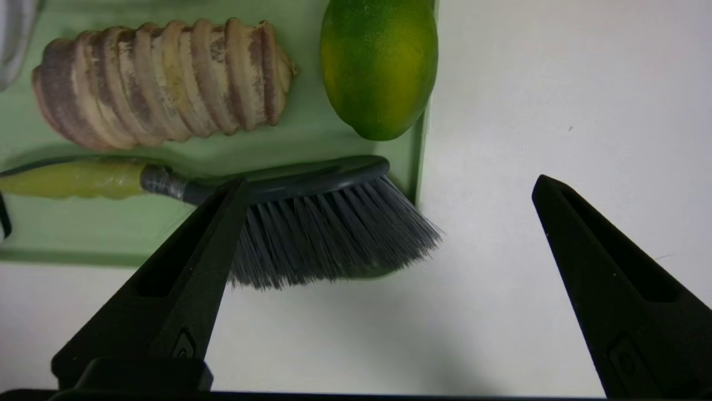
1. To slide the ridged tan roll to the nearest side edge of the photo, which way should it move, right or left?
left
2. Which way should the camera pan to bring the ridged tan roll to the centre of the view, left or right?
left
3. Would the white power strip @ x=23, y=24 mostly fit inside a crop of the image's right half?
no
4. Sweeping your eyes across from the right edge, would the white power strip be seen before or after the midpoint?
after
